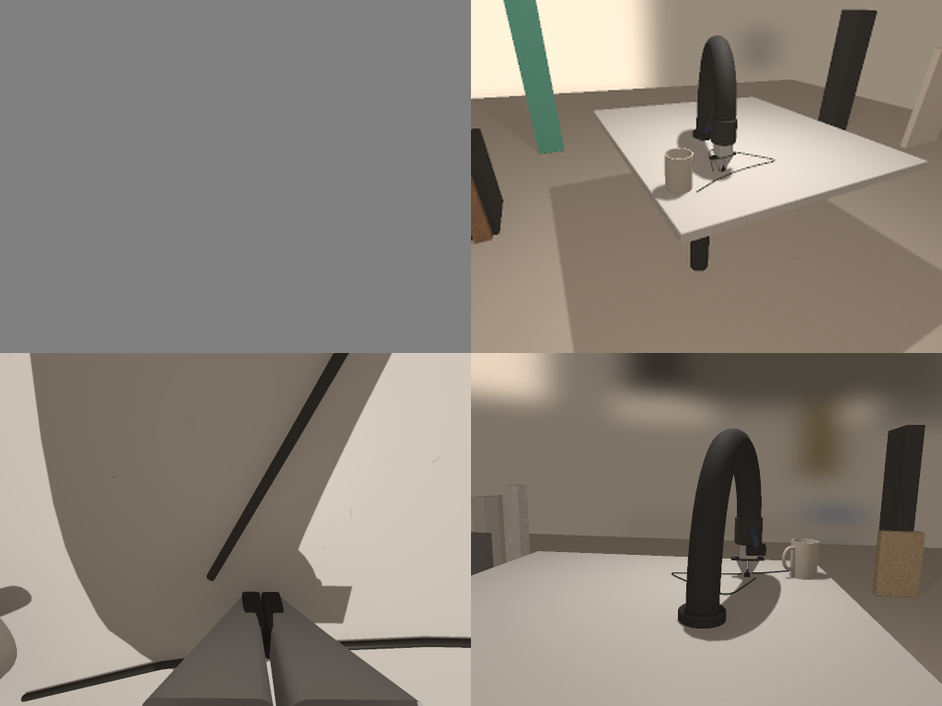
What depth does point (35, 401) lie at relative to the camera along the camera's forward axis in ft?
0.223

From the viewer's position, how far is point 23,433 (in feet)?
0.235

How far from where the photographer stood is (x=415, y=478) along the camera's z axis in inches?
2.94

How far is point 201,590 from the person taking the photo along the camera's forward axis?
0.095 metres

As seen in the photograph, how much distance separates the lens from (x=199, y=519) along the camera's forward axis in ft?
0.269

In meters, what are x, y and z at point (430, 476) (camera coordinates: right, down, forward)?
(0.068, -0.019, 0.074)

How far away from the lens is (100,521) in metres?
0.083

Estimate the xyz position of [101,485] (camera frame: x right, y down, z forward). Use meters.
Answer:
(-0.049, -0.016, 0.078)

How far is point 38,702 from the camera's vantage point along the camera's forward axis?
5.02 inches

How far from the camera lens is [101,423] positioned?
70 mm

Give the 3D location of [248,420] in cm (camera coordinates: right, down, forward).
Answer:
(0.4, -3.5, 6.9)

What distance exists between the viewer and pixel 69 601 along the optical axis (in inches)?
3.87
